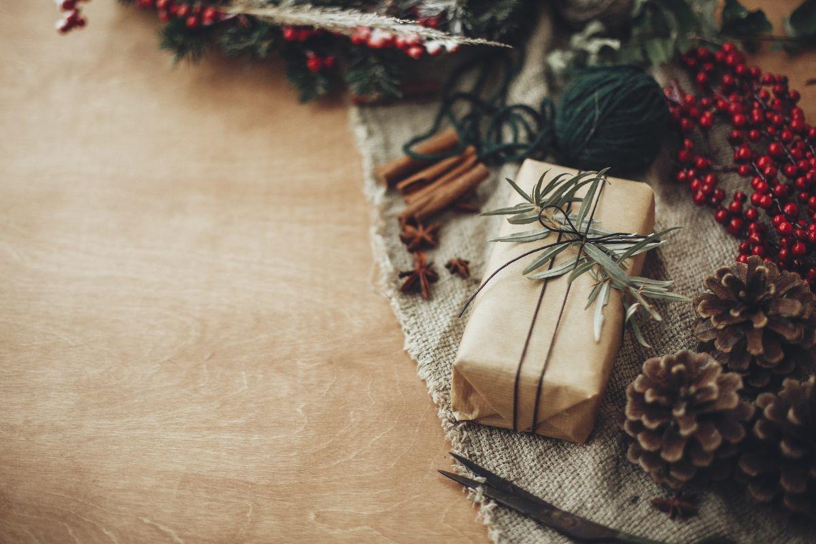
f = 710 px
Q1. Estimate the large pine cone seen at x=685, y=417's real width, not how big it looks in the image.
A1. 66 mm

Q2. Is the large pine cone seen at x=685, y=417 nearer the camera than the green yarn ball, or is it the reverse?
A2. The large pine cone

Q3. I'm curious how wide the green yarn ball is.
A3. 69 mm

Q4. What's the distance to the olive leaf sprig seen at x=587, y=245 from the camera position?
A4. 388 mm

